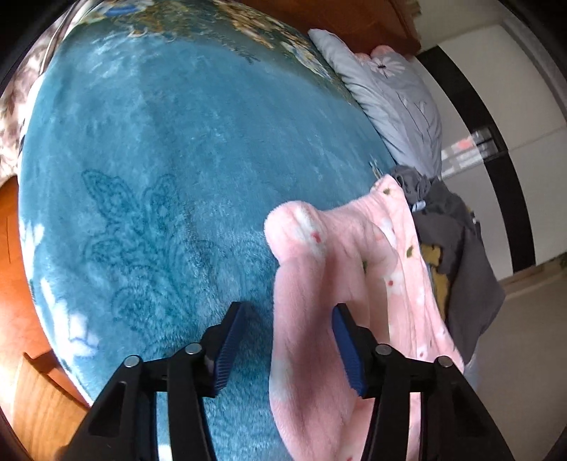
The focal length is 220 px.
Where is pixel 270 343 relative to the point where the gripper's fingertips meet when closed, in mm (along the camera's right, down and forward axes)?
(-10, 23, -6)

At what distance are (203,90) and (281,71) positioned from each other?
211 millimetres

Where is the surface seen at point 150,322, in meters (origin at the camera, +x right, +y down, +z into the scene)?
(-0.065, 0.035, 0.085)

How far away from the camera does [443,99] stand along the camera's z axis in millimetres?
1094

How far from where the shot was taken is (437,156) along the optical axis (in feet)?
2.892

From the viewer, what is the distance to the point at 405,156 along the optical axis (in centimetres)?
56.4

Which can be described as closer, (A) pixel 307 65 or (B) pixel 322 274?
(B) pixel 322 274

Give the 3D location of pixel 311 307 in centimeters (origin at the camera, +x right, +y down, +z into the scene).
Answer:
(1.3, 3.0, 10.8)

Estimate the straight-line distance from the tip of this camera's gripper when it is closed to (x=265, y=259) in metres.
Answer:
0.033

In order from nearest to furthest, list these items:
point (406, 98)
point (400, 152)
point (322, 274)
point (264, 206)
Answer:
point (322, 274)
point (264, 206)
point (400, 152)
point (406, 98)

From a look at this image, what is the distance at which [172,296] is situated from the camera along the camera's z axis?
0.096 metres

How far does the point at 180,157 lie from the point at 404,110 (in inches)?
38.66

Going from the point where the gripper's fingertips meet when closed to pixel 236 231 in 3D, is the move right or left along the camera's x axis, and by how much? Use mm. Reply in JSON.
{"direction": "left", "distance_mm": 32}

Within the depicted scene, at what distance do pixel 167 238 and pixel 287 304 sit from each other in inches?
2.80

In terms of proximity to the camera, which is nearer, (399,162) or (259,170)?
(259,170)

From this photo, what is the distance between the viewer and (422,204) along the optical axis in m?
0.463

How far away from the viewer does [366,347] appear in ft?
0.253

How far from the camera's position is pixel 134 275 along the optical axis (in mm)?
86

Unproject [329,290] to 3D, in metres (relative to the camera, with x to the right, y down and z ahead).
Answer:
(0.024, 0.024, 0.121)

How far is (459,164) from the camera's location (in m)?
1.244

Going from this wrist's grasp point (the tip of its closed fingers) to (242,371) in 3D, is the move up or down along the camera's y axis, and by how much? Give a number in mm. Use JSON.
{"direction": "down", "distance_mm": 33}

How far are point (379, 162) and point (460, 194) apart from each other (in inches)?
59.68

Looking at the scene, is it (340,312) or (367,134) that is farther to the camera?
(367,134)

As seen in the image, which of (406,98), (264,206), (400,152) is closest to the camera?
(264,206)

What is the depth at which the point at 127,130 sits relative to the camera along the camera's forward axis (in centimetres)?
9.4

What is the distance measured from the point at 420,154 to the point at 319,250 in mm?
886

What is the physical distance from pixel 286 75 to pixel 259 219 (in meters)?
0.299
